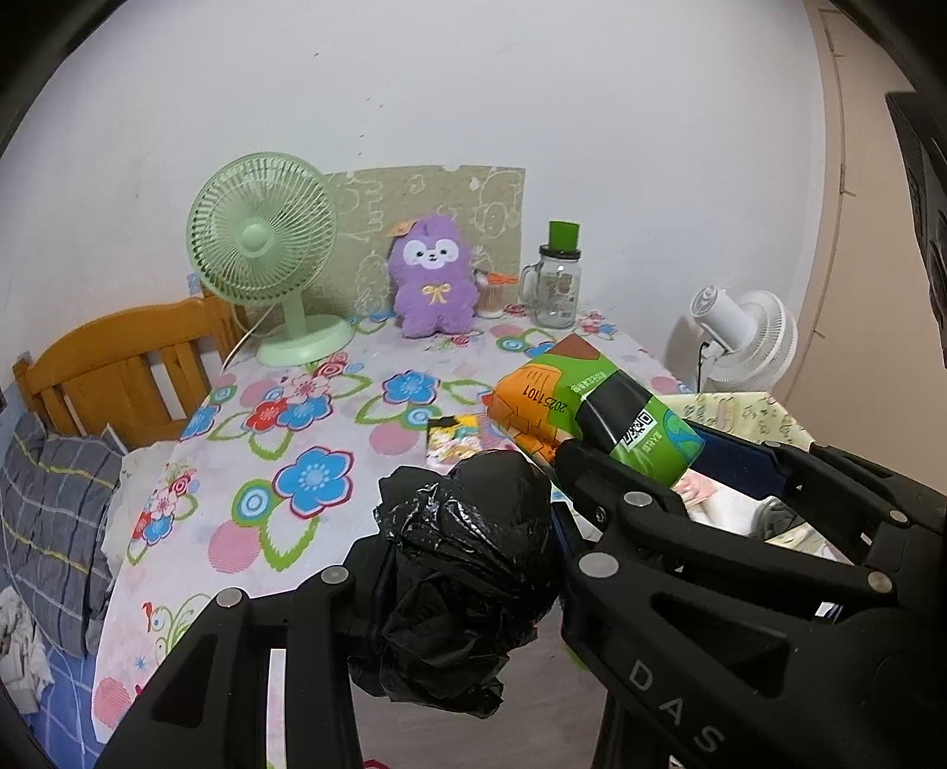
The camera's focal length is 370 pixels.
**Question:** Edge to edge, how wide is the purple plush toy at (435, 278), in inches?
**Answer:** 5.2 inches

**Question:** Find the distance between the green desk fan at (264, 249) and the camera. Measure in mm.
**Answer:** 363 millimeters

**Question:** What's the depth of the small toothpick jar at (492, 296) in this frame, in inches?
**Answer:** 24.6 inches

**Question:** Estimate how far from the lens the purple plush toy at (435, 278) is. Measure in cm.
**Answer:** 54.7 centimeters

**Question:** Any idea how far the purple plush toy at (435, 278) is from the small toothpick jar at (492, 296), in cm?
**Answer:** 12.1 centimeters

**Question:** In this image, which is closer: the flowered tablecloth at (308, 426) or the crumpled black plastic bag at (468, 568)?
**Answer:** the crumpled black plastic bag

